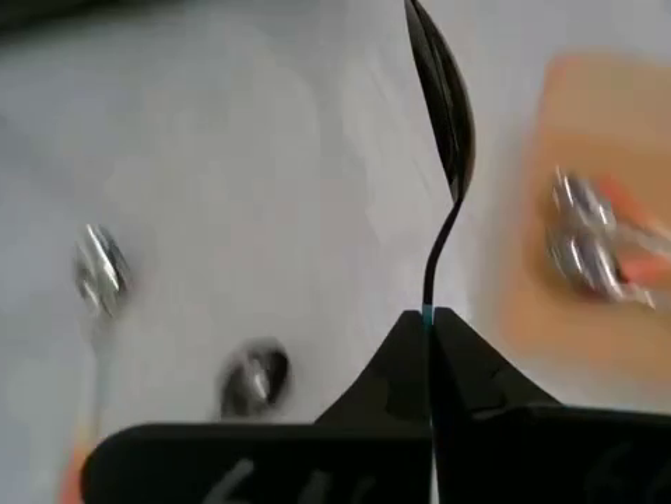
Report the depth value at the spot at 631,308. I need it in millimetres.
Depth: 273 millimetres.
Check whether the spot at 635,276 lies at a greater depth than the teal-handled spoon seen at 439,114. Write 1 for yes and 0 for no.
1
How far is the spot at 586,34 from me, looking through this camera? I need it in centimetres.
Its depth is about 35.1 centimetres.
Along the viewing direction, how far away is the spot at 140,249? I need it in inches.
The depth is 12.7 inches.
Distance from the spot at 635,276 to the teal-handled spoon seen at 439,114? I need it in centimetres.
Roughly 23.6 centimetres in a straight line.
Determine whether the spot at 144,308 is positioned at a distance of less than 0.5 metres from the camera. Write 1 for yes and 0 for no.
1
